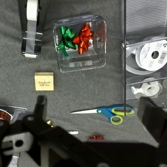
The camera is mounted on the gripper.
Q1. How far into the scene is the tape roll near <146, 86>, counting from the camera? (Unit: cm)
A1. 52.6 cm

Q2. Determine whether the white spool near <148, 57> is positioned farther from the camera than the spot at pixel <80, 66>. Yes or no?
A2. yes

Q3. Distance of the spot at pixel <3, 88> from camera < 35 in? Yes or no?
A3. yes

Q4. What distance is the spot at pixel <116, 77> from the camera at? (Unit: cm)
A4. 51.5 cm

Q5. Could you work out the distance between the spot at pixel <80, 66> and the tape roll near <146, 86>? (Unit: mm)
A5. 244 mm

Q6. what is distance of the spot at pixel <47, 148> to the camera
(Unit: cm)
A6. 9.1 cm

